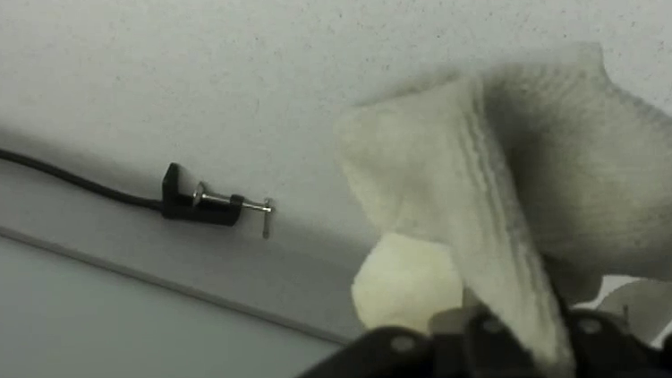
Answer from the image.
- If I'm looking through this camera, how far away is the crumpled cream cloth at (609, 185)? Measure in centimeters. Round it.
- about 15 cm
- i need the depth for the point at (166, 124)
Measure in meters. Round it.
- about 0.69 m
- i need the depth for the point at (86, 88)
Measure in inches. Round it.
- about 27 in
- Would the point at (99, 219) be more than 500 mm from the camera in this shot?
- yes
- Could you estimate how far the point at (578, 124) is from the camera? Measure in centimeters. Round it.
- about 15 cm
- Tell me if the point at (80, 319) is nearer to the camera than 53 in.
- yes
